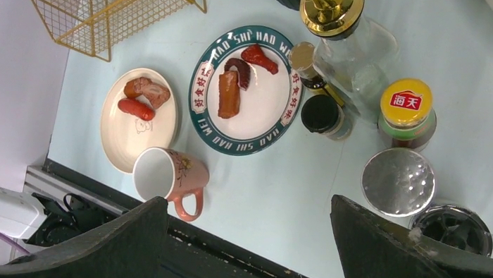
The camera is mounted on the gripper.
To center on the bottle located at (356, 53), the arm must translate right.
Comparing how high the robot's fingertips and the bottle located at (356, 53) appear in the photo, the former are lower.
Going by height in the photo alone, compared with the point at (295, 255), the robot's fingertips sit higher.
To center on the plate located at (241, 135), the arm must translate left.
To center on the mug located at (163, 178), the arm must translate left.
